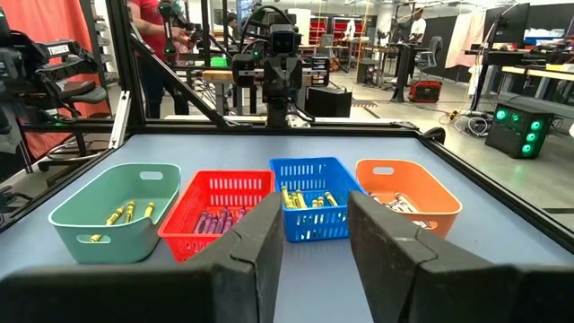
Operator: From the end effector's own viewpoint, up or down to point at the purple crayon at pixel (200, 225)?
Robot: down
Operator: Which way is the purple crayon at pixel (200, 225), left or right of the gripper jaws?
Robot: left
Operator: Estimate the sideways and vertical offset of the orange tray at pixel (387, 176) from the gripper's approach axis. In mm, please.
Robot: right 152 mm and down 131 mm
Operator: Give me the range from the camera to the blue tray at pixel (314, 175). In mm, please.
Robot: 478 mm
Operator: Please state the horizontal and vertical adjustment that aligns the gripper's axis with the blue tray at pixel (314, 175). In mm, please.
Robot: right 34 mm and down 133 mm
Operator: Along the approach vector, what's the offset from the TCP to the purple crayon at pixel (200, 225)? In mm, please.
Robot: 227 mm
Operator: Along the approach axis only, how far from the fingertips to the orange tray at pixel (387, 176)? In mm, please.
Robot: 338 mm
